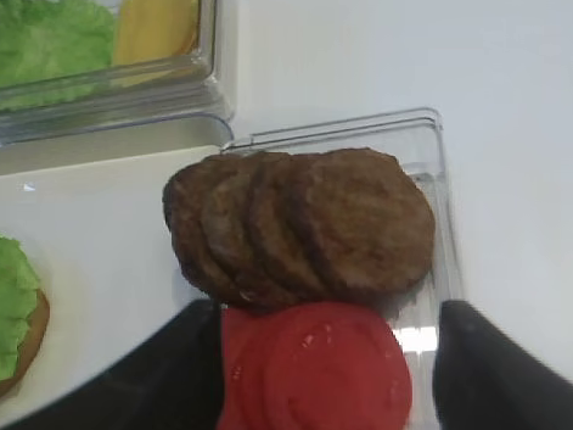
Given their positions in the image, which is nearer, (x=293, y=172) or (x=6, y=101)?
(x=293, y=172)

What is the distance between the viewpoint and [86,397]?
0.081 metres

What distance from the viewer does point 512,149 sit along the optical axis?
361mm

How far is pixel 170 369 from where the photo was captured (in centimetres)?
9.0

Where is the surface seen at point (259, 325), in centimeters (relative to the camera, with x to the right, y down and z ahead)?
(-1.3, 5.6, 30.1)

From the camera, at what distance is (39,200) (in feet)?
1.453

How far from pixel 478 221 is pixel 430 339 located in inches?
3.06

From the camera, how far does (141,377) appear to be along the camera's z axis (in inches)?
3.40

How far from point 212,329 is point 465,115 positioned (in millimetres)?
312

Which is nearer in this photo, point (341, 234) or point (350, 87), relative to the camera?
point (341, 234)

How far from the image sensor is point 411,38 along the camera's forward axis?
0.421 meters

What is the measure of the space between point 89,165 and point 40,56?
9.0 centimetres

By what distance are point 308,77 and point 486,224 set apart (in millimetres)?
169

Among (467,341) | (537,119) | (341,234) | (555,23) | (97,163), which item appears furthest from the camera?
(97,163)

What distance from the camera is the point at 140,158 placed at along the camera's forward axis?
0.435 metres

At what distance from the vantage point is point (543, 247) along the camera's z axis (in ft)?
1.081

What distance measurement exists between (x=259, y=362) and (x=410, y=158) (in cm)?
16.7

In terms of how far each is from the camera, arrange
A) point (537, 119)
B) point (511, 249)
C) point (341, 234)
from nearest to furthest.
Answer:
point (341, 234) → point (511, 249) → point (537, 119)

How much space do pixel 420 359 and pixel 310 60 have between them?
0.759 feet

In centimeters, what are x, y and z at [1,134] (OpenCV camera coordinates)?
(-20.0, -5.6, 43.9)

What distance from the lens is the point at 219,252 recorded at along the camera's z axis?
302mm

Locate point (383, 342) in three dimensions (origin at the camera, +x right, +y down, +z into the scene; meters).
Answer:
(0.051, 0.067, 0.309)

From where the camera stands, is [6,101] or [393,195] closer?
[393,195]
